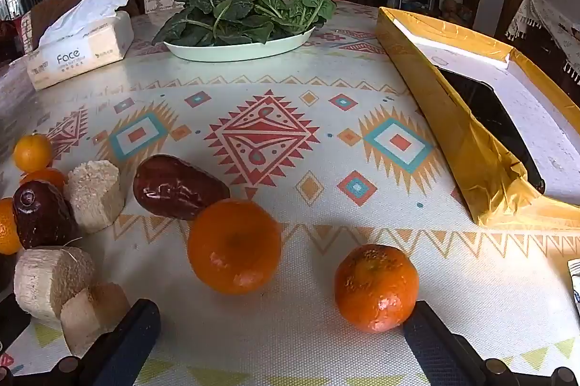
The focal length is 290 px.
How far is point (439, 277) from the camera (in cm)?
12.4
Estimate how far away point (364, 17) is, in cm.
38.0
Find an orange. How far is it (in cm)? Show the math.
Position in the image: (234, 238)
Edges: (234, 199), (234, 293)
Span in pixels = 293 - 199 = 94 px
Real span ≈ 3.6 cm
Depth = focal length * real span / span in pixels = 290 * 3.6 / 94 = 11.1 cm
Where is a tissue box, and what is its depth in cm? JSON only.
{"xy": [99, 45], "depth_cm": 25.5}
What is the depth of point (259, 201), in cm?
15.1
